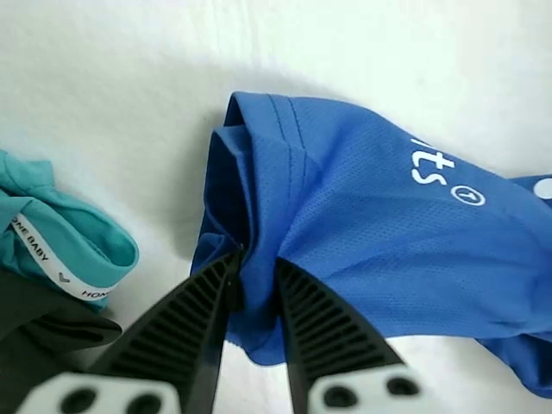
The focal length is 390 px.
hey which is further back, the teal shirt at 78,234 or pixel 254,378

pixel 254,378

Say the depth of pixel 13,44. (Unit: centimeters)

14.8

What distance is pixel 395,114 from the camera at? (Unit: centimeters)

15.8

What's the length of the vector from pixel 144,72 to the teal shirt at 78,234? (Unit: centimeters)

7.0

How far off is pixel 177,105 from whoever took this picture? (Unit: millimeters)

157

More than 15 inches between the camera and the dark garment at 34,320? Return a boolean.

false

